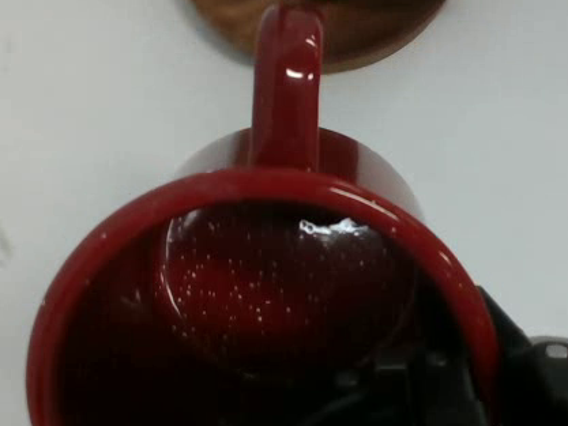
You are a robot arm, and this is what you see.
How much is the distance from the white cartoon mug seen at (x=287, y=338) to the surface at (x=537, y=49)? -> Not visible
Of the two, the surface at (x=219, y=274) and the surface at (x=437, y=264), which is closest to the camera? -> The surface at (x=437, y=264)
Tell me the distance from the camera to the red mug seen at (x=259, y=320). -> 22.1 cm
is the camera less than 60 cm away from the surface at (x=422, y=7)
Yes or no? -> Yes
